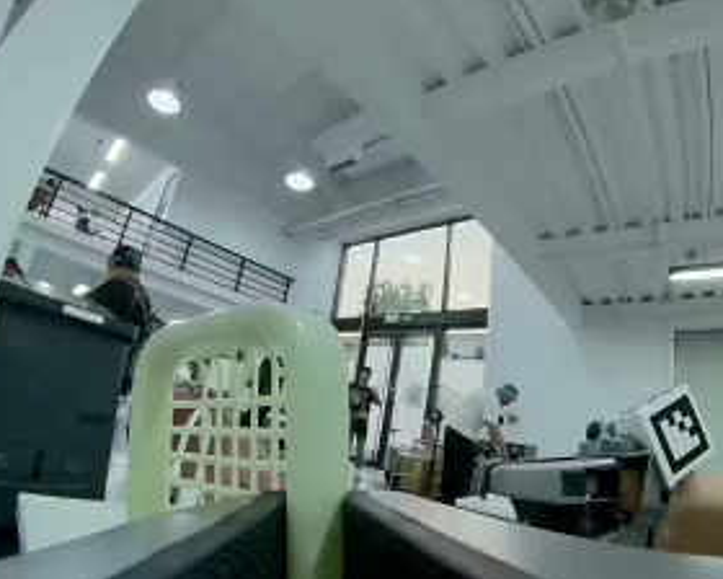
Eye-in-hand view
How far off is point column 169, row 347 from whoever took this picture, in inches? 5.1 inches
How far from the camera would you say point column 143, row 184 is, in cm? 609.6 centimeters
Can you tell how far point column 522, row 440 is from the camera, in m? 4.403 meters
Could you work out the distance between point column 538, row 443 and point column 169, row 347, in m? 5.010 meters
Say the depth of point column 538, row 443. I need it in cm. 428.9 centimeters
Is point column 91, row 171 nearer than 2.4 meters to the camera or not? No
